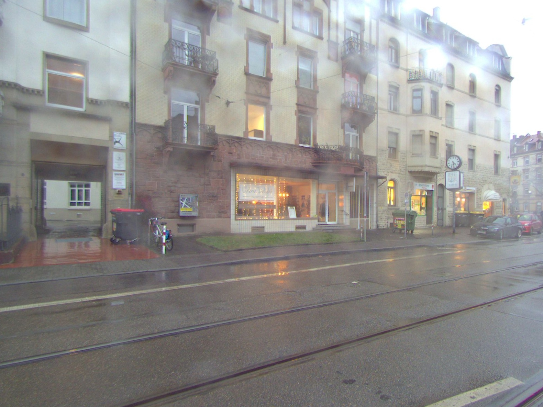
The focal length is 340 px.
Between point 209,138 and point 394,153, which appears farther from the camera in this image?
point 394,153

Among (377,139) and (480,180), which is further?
(480,180)

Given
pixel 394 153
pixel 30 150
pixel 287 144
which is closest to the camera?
pixel 30 150

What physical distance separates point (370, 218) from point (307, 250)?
13722 mm

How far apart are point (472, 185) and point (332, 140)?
18022 mm

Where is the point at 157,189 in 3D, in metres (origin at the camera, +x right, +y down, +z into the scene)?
(-5.37, -0.66, 16.42)

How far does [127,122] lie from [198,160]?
11.7 ft

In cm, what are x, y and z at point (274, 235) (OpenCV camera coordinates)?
(15, 133, 1443)

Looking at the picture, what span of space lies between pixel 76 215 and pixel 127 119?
936 inches

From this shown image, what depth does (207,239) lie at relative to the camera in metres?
13.2

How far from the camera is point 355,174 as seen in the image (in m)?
22.7

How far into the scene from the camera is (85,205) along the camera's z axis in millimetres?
34981

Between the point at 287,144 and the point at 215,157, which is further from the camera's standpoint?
the point at 287,144

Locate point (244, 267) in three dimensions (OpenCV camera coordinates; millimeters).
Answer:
(-1454, 3391, 18608)

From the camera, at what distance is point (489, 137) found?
33.4 m

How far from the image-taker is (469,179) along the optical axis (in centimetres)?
3135

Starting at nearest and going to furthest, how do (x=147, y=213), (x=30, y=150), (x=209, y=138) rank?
(x=147, y=213) < (x=30, y=150) < (x=209, y=138)

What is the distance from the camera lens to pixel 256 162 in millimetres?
18266

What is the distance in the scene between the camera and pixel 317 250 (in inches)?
485

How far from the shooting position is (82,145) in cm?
1540

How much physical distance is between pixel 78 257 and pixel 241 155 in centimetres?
1048

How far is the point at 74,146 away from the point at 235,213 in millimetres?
7938

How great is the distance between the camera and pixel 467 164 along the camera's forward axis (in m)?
32.0
